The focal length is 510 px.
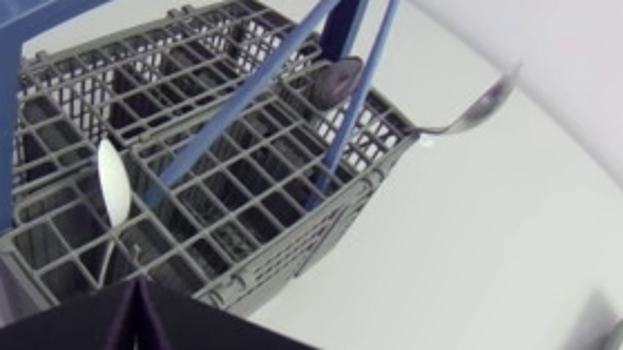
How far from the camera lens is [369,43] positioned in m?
0.585

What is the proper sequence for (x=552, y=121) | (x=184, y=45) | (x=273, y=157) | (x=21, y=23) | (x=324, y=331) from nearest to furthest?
(x=21, y=23), (x=273, y=157), (x=184, y=45), (x=324, y=331), (x=552, y=121)

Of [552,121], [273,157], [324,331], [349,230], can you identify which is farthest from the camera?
[552,121]

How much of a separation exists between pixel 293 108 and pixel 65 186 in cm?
12.8

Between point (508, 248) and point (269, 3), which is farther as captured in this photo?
point (269, 3)

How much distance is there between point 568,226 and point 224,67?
431mm

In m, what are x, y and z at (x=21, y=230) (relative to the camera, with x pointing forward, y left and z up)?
(0.161, 0.103, -0.021)

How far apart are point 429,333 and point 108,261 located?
0.256 meters

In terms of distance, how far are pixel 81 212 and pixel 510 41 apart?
25.41 inches

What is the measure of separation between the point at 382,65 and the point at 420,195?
7.19 inches

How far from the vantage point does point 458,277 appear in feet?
1.313

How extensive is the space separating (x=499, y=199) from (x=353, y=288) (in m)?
0.215

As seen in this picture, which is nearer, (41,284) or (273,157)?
(41,284)

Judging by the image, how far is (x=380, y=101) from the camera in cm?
28.5

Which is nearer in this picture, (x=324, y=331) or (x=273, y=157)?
(x=273, y=157)

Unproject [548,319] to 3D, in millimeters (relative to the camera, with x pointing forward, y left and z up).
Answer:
(411, -222, -125)

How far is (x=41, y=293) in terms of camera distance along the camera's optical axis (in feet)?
0.495

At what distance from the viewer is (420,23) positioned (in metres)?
0.684

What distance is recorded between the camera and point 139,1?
19.33 inches

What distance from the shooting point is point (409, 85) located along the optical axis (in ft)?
1.838

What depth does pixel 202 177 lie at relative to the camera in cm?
21.5

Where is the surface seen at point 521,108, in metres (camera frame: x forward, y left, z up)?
(0.634, -0.286, 0.082)

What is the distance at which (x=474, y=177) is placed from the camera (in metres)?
0.496
